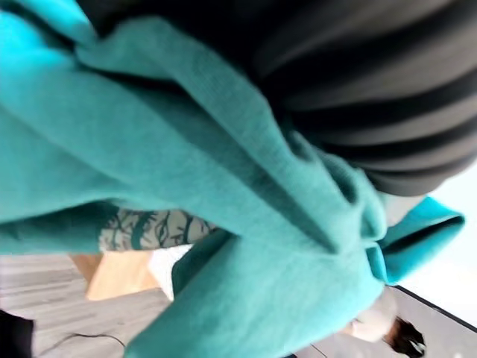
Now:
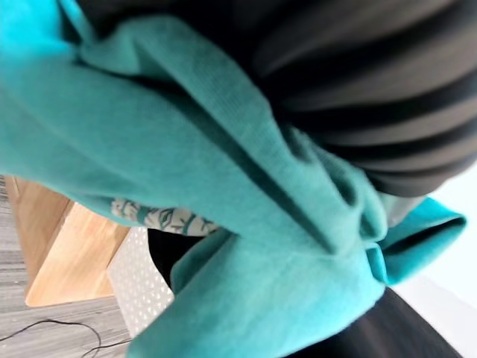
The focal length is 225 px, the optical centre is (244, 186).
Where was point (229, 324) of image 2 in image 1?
moved
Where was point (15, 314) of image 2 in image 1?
[44, 332]
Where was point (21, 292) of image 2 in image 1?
[49, 310]
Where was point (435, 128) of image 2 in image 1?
on the gripper
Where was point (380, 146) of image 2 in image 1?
on the gripper
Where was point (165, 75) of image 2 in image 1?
on the gripper
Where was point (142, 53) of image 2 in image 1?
on the gripper
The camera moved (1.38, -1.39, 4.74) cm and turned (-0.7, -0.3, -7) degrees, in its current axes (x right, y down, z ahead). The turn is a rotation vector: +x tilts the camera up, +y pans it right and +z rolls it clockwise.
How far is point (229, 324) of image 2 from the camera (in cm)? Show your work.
Match in image 1: it moved, so can't triangulate
Estimated depth ≈ 8.3 cm
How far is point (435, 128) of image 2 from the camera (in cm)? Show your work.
Match in image 1: it moves with the camera, so can't triangulate
Estimated depth ≈ 6.3 cm
